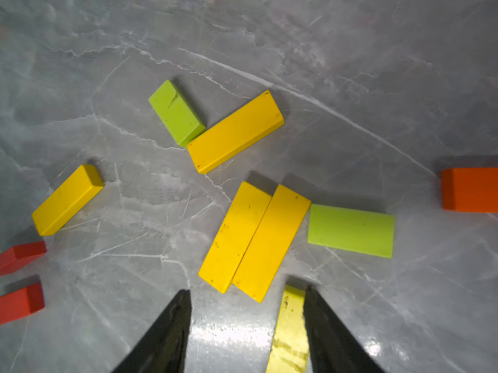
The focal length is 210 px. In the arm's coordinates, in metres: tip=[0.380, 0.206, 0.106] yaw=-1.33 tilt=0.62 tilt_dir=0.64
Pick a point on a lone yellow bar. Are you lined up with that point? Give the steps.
Lone yellow bar: at (288, 326)
Spot straight below the gripper: (267, 258)
Offset right in the picture ≈ 0.017 m
Offset up in the picture ≈ -0.048 m
Picture right, in the arm's axes = (cos(yaw), sin(yaw)) = (cos(-1.33), sin(-1.33)) = (0.238, -0.971)
Picture up, in the arm's axes = (-sin(yaw), cos(yaw)) = (0.971, 0.238)
Move = offset right · picture right + offset up · picture up = 0.017 · (0.238, -0.971) + (-0.048) · (0.971, 0.238) = (-0.043, -0.028) m
Goal = tip + move = (0.380, 0.206) + (-0.043, -0.028) = (0.337, 0.178) m
Distance to move = √((-0.043)² + (-0.028)²) = 0.051 m
Lined up (within 0.02 m)? 0.051 ≥ 0.02, so no
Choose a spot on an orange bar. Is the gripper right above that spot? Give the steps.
Orange bar: at (485, 189)
Spot straight below the gripper: (267, 258)
Offset right in the picture ≈ 0.150 m
Offset up in the picture ≈ 0.053 m
Picture right, in the arm's axes = (cos(yaw), sin(yaw)) = (cos(-1.33), sin(-1.33)) = (0.238, -0.971)
Picture up, in the arm's axes = (-sin(yaw), cos(yaw)) = (0.971, 0.238)
Move = offset right · picture right + offset up · picture up = 0.150 · (0.238, -0.971) + 0.053 · (0.971, 0.238) = (0.087, -0.133) m
Goal = tip + move = (0.380, 0.206) + (0.087, -0.133) = (0.467, 0.073) m
Distance to move = √(0.087² + (-0.133)²) = 0.159 m
Lined up (within 0.02 m)? 0.159 ≥ 0.02, so no
